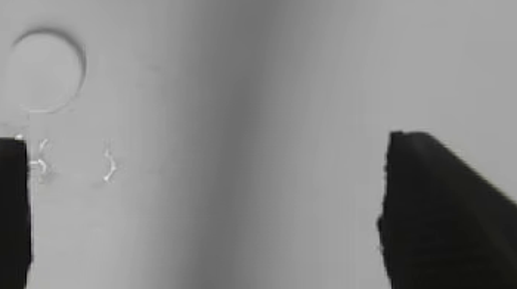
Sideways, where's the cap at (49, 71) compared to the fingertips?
7.6 cm to the left.
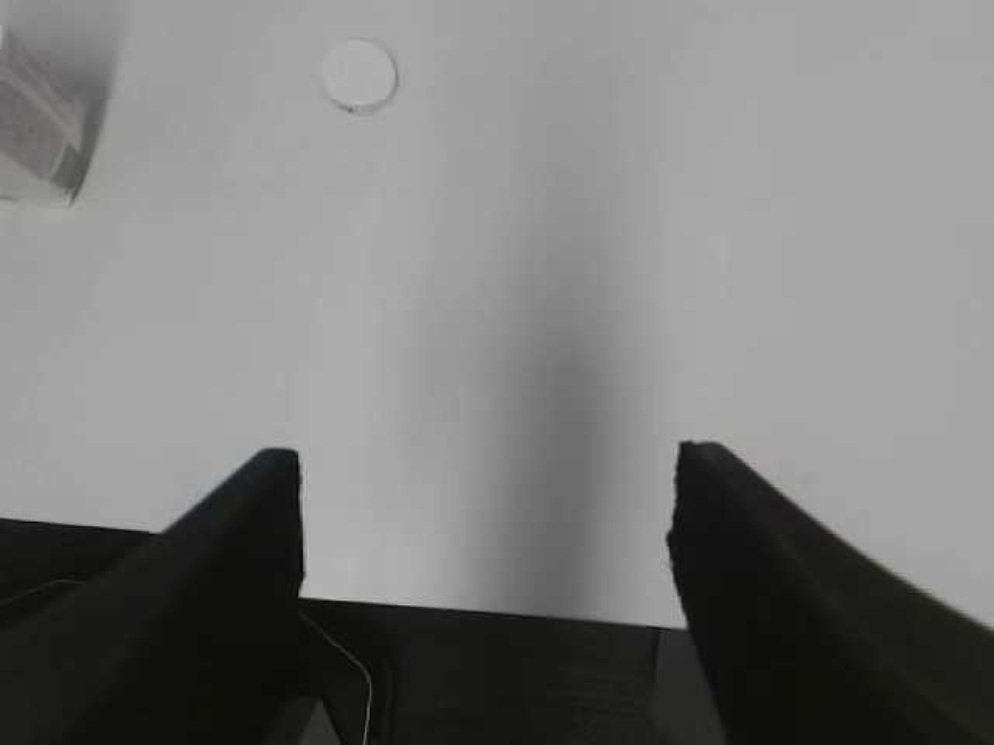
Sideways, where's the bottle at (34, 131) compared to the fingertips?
19.6 cm to the left.
